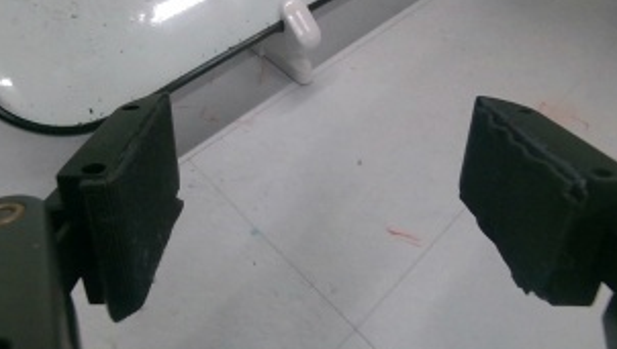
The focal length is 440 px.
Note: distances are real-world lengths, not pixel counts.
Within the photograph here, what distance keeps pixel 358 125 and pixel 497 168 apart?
0.354 feet

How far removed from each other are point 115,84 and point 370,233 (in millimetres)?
108

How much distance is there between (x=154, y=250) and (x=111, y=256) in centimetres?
1.5

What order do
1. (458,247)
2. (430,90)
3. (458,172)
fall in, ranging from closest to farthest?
(458,247)
(458,172)
(430,90)

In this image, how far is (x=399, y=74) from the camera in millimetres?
224

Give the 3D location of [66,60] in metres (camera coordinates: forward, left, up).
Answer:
(0.140, 0.079, 0.037)

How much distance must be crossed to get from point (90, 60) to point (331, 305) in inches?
4.60

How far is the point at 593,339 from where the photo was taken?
0.161 metres

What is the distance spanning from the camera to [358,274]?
0.162 metres

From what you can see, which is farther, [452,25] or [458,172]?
[452,25]

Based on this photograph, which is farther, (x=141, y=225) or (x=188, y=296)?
(x=188, y=296)

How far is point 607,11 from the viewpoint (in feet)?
0.921

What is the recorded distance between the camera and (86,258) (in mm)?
80

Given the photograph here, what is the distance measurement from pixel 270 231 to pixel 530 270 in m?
0.097

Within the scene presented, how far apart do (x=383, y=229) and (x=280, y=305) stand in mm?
50

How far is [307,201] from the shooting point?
17.6 centimetres

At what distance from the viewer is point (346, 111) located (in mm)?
205

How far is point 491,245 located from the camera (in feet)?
0.578

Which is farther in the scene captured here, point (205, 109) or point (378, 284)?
point (205, 109)

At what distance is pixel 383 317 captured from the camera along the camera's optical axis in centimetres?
15.5

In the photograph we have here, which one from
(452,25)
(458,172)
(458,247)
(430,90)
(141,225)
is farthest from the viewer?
(452,25)

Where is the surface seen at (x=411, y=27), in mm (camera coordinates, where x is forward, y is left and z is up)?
(246, -57, 82)

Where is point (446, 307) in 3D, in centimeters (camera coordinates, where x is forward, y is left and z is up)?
(16.0, -4.9, -4.7)
